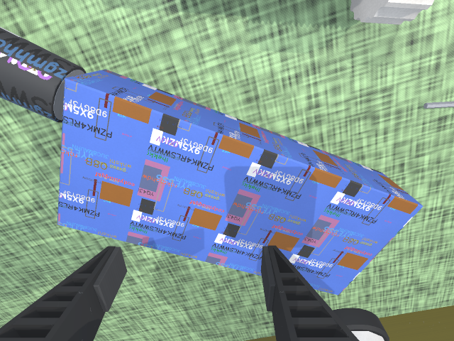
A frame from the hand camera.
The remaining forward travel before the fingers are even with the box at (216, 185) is 2.9cm.
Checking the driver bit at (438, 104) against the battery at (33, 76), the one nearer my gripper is the battery.
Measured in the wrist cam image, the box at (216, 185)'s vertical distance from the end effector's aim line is 2.4cm up.
